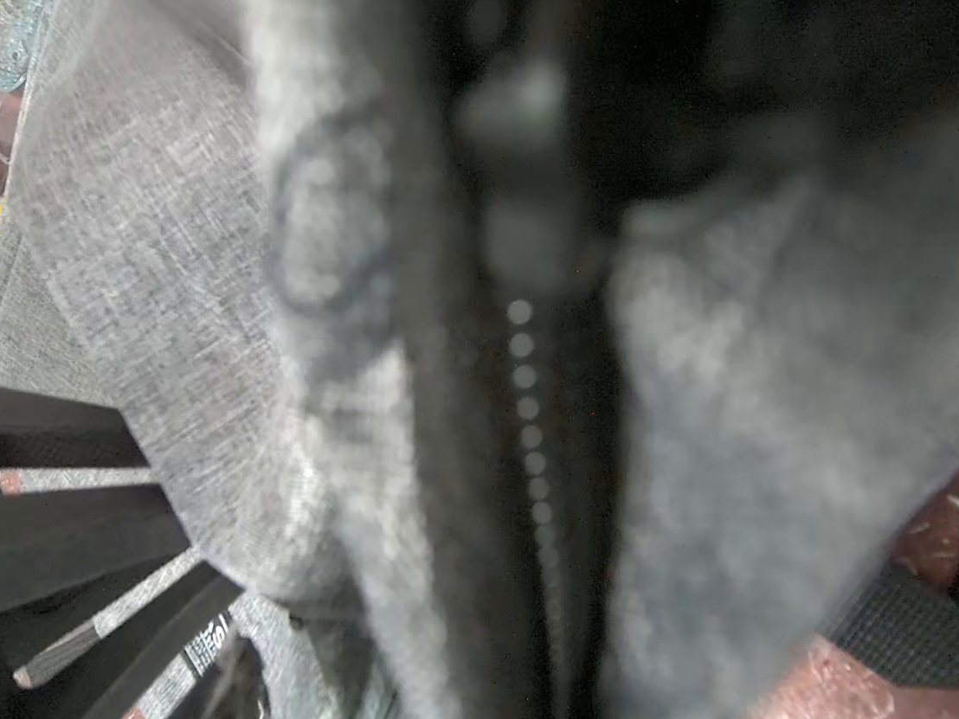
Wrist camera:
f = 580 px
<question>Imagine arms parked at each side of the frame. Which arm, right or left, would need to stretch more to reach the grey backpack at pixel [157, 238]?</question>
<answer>Right</answer>
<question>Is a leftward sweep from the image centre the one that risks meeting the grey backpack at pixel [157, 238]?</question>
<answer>Yes</answer>
